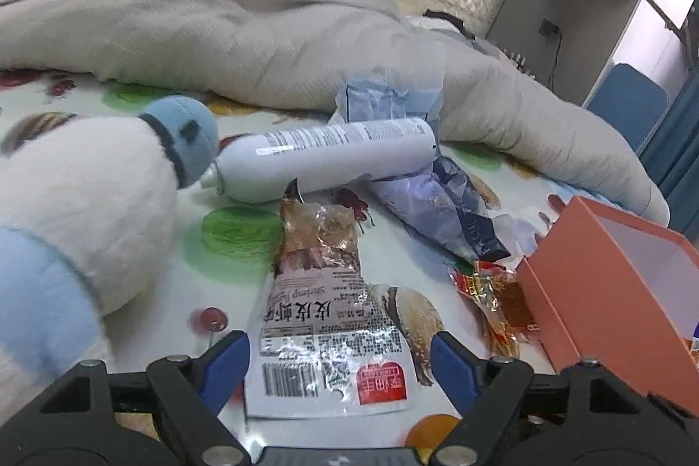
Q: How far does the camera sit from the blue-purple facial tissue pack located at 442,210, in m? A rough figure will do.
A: 0.36 m
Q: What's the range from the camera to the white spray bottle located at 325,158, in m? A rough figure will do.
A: 0.33 m
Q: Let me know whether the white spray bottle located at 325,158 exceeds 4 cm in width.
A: yes
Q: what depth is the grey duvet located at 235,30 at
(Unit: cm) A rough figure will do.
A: 42 cm
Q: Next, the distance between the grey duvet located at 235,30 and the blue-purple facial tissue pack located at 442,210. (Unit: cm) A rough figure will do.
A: 32 cm
